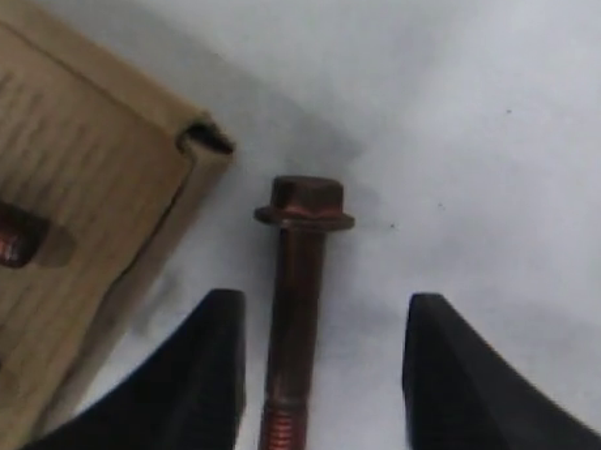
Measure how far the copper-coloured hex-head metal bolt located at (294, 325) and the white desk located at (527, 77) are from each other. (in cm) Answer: 7.2 cm
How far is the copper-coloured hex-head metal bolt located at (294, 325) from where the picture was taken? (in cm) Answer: 13.4 cm
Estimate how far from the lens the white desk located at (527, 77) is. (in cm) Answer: 13.6 cm
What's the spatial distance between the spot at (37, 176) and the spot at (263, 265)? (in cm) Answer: 5.3 cm
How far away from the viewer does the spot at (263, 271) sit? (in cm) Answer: 14.2 cm
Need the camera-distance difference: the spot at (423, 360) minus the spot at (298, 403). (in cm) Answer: -3.2 cm
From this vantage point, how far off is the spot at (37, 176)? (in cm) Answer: 14.3 cm
